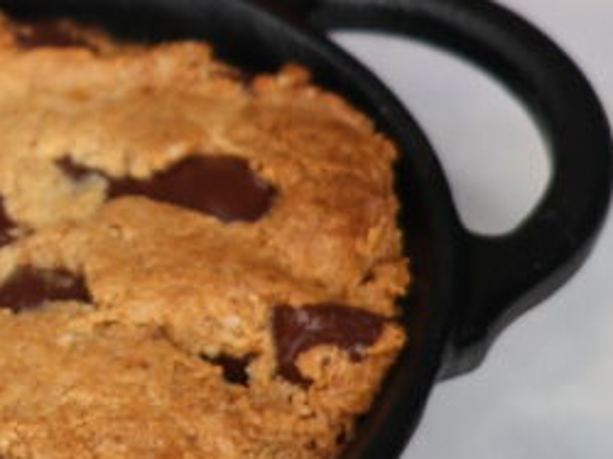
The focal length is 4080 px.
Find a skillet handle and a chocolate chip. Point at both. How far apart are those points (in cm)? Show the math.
Skillet handle: pixel (525, 82), depth: about 40.4 cm
Chocolate chip: pixel (204, 187), depth: about 40.4 cm
Difference in the image plane: about 3.4 cm
Depth difference = 40.4 - 40.4 = 0.0 cm
Straight-line distance = sqrt(difference in the image plane^2 + depth difference^2) = sqrt(3.4^2 + 0.0^2) = 3.4 cm
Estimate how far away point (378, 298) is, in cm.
39.2
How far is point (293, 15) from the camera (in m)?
0.417
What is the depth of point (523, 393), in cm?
43.1
